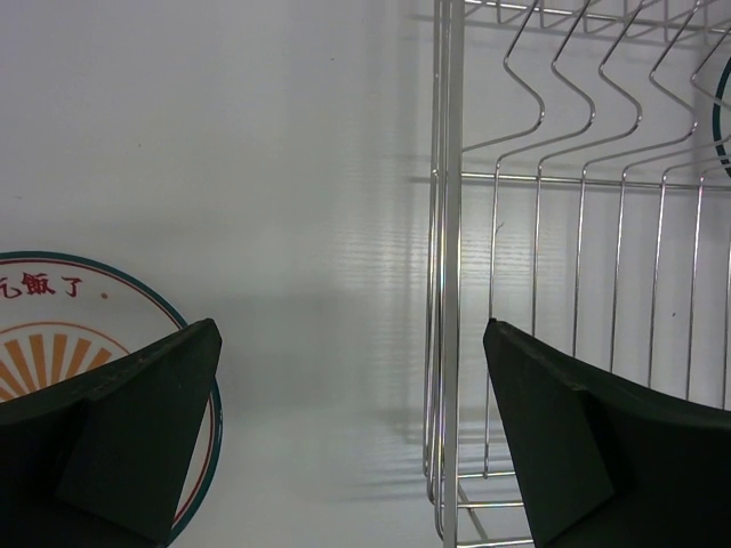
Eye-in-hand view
What's the camera depth reading for the point at x=69, y=331? Use cm.
The point at x=69, y=331 sits about 26.1 cm away.

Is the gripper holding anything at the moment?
No, there is nothing held between its two dark fingers.

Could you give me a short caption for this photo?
A metal wire rack and a round plate with red Chinese characters sit on a pale surface.

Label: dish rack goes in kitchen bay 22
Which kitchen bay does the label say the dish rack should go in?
The label says it goes in kitchen bay 22.

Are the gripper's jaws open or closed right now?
Open

